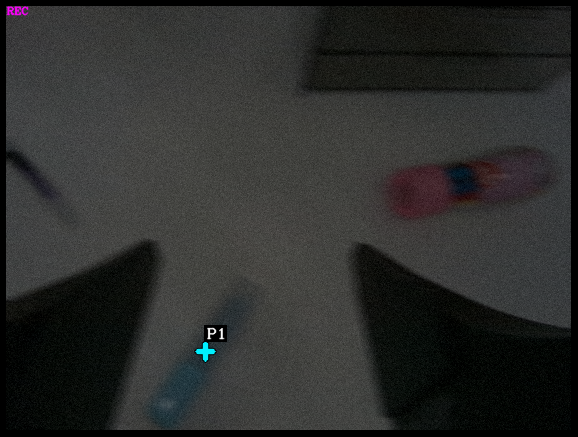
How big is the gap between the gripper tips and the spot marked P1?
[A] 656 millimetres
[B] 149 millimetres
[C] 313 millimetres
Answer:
B
